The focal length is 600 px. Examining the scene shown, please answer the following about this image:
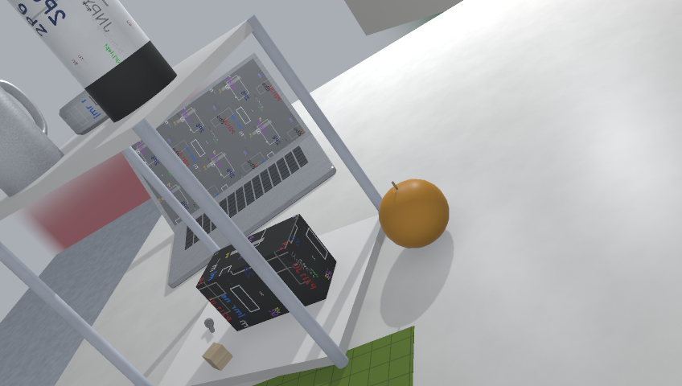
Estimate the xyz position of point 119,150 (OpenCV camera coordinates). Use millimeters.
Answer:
(-178, -34, 480)

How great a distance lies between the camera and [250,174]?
115.5cm

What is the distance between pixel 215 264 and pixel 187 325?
17.9 cm

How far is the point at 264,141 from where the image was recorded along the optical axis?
3.798 feet

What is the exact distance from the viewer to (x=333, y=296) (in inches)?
25.45

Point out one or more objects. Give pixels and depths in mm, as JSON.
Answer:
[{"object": "cube", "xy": [217, 356], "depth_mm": 655}, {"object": "laptop", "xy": [234, 159], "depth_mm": 1160}, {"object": "box", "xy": [285, 257], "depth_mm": 627}]

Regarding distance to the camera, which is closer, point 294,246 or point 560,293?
point 560,293

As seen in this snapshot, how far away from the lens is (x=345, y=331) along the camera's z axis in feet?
1.924

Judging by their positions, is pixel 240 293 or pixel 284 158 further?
pixel 284 158

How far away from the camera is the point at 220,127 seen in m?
1.169

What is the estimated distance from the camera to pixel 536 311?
0.480 metres

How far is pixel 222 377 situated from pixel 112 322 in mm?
438

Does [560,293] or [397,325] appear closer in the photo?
[560,293]

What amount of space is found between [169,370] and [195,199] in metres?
0.338

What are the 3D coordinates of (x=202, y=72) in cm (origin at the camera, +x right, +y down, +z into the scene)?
(-12.4, -10.7, 53.5)

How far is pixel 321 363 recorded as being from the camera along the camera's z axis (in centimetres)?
57.7

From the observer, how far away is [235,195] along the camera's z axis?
112.1 centimetres

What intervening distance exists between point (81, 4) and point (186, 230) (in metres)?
0.654
